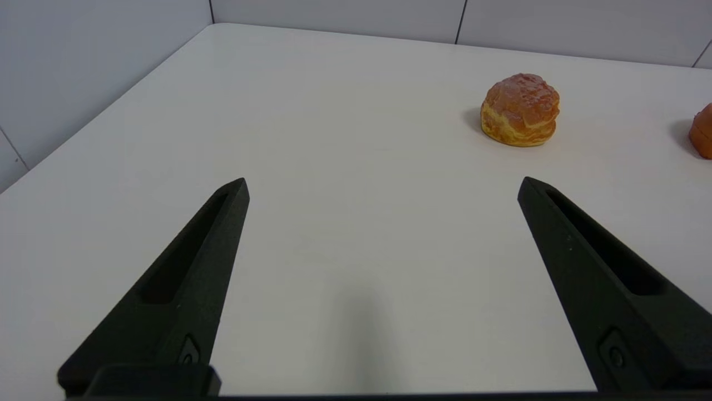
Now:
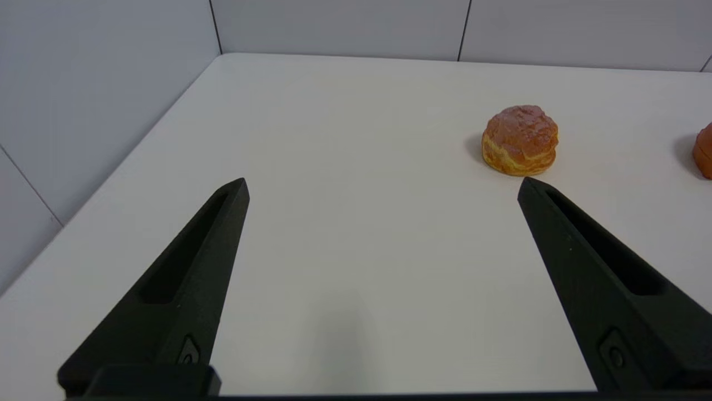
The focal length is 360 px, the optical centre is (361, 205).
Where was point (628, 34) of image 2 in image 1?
[625, 24]
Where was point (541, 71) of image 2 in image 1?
[538, 57]
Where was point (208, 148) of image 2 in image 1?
[195, 106]
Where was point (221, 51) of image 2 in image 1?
[213, 20]
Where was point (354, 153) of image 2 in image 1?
[349, 117]
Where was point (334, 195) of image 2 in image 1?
[327, 154]
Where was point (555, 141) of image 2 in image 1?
[556, 111]
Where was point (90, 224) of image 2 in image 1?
[61, 170]
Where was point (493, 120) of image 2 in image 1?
[494, 88]
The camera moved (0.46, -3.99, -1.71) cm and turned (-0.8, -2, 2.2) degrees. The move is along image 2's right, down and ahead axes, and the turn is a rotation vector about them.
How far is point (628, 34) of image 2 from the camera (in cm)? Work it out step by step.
Match in image 1: (625, 24)
Lens distortion: small
Without the rotation = (625, 24) rotated by (0.8, 2, -2.2) degrees = (639, 2)
Parallax in y = 2 - 34 = -32 px
Pixels from centre = 2 - 205 = -203 px
Depth = (focal length * move down - pixels from centre * move ahead) / parallax = (360 * (-3.99) - (-203) * (-1.71)) / (-32) = (-1436.4 - 347.13) / (-32) = -1783.53 / (-32) = 55.7 cm
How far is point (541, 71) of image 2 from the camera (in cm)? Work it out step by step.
Match in image 1: (538, 57)
Lens distortion: small
Without the rotation = (538, 57) rotated by (0.8, 2, -2.2) degrees = (549, 41)
Parallax in y = 41 - 71 = -30 px
Pixels from centre = 41 - 205 = -164 px
Depth = (focal length * move down - pixels from centre * move ahead) / parallax = (360 * (-3.99) - (-164) * (-1.71)) / (-30) = (-1436.4 - 280.44) / (-30) = -1716.84 / (-30) = 57.2 cm
